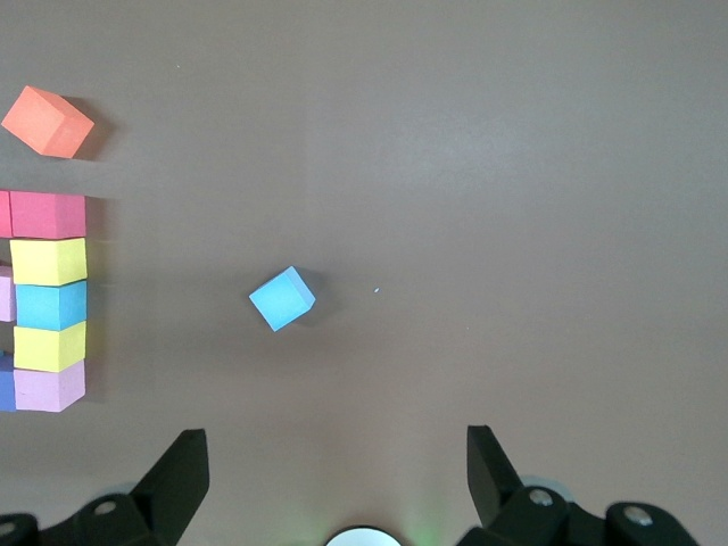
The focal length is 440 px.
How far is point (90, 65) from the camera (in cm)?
59.7
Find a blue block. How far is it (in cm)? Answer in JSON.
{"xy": [284, 298], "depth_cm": 58.7}
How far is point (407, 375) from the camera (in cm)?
66.4
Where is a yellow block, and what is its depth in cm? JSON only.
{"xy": [41, 349], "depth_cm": 60.3}
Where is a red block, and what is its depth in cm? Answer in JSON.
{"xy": [41, 118], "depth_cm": 55.2}
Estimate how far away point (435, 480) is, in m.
0.691
